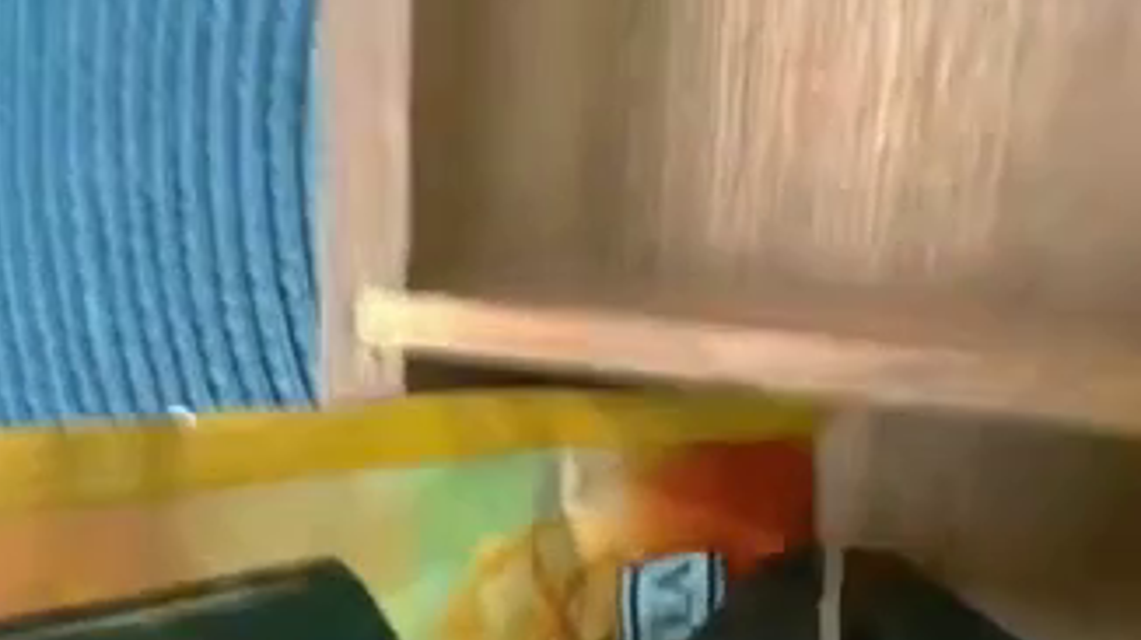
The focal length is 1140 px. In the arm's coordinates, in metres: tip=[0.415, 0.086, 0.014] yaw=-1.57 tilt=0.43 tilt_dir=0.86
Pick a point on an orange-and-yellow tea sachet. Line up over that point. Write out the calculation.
Orange-and-yellow tea sachet: pixel (386, 529)
Spot straight below the gripper: (842, 552)
Error right in the image ≈ -0.021 m
Error up in the image ≈ 0.011 m
Image right, in the arm's axes = (cos(yaw), sin(yaw)) = (cos(-1.57), sin(-1.57)) = (0.001, -1.000)
Image up, in the arm's axes = (-sin(yaw), cos(yaw)) = (1.000, 0.001)
Move = error right × image right + error up × image up = -0.021 × (0.001, -1.000) + 0.011 × (1.000, 0.001) = (0.011, 0.021) m
New position = tip + move = (0.415, 0.086) + (0.011, 0.021) = (0.426, 0.107) m
Length of the move = √(0.011² + 0.021²) = 0.024 m
Lined up already (within 0.02 m)? 0.024 ≥ 0.02, so no
